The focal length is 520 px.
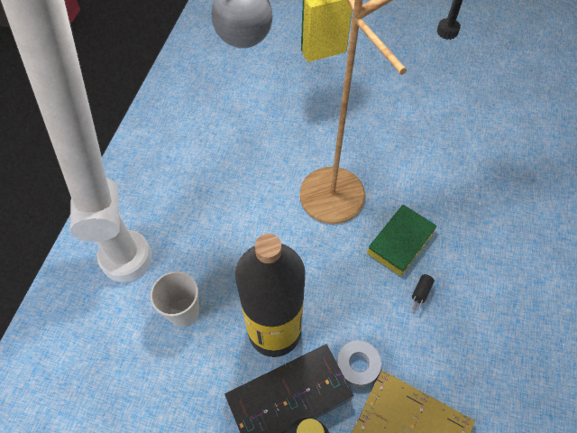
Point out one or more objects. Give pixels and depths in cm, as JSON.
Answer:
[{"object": "cup", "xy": [176, 298], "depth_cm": 86.3}, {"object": "bolt", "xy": [450, 23], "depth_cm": 68.3}, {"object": "bottle", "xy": [271, 295], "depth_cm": 61.7}]

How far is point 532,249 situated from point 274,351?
0.496m

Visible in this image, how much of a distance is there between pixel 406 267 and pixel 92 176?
1.698 feet

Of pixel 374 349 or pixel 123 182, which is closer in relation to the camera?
pixel 374 349

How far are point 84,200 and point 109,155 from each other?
1.162 feet

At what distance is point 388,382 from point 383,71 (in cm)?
67.0

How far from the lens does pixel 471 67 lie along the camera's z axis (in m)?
1.145

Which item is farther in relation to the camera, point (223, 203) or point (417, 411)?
point (223, 203)

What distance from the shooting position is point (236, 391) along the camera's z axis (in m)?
0.766

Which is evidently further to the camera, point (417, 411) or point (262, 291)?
point (417, 411)

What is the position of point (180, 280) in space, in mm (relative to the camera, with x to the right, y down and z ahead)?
(-172, 103, 825)

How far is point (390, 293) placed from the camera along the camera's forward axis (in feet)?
2.894

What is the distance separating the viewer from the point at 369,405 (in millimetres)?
779

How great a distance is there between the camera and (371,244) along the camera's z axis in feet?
2.949

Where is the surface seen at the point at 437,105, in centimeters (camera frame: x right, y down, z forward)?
(31.4, -23.2, 109.0)

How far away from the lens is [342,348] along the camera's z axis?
816mm

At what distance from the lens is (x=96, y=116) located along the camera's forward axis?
6.378ft

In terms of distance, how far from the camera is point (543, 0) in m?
1.256
